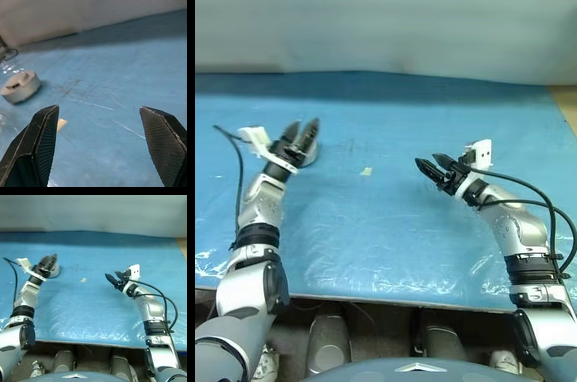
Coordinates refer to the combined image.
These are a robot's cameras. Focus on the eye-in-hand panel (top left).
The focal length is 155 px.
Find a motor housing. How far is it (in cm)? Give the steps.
Pixel: (20, 86)
Endpoints: (4, 97), (37, 76)
Span in pixels = √((37 - 4)² + (97 - 76)²) = 39 px
Physical span ≈ 8.4 cm
Depth = focal length · physical span / span in pixels = 155 · 8.4 / 39 = 33.4 cm
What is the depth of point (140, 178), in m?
0.135
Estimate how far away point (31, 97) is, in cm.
33.4
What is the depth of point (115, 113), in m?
0.208
